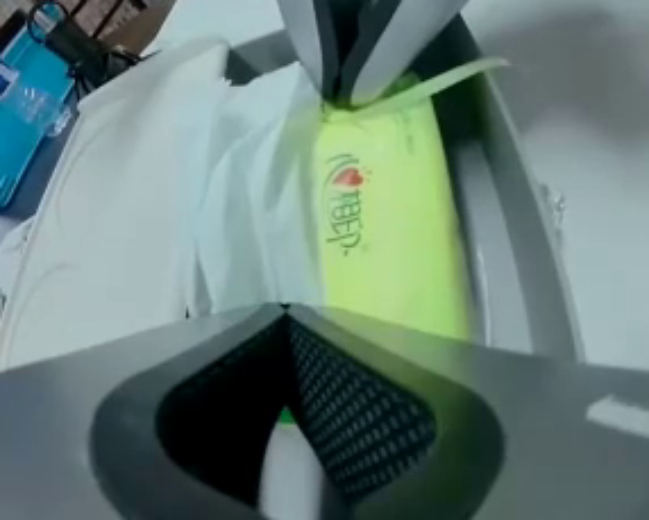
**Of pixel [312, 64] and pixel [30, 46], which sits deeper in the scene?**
Pixel [30, 46].

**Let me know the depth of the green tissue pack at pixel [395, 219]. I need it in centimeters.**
10.5 centimeters.

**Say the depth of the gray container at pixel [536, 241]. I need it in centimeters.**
10.3 centimeters.

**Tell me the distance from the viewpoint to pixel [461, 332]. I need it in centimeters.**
12.2 centimeters.

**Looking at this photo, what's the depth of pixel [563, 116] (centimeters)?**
14.7 centimeters.

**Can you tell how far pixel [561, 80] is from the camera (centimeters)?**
15.0 centimeters.

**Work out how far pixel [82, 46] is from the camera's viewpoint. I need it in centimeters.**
20.0 centimeters.

